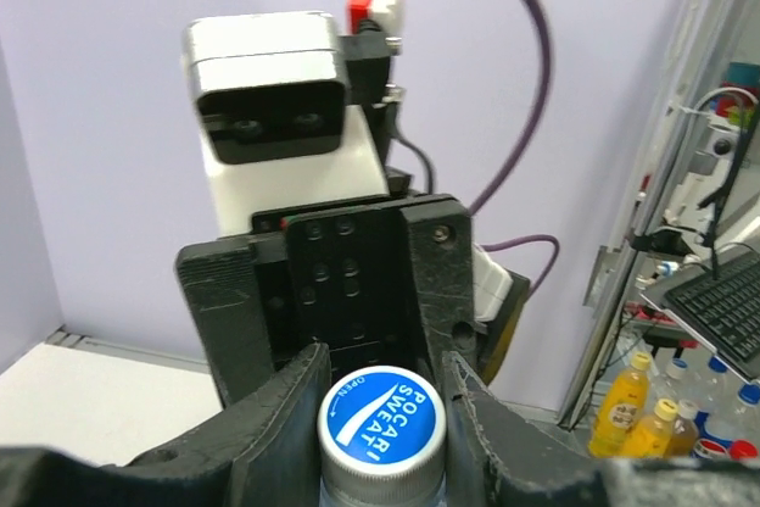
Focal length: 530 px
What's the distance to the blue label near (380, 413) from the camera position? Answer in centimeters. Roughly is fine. About 12 cm from the camera.
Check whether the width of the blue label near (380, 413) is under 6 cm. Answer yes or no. yes
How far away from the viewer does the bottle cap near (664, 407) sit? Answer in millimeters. 779 mm or so.
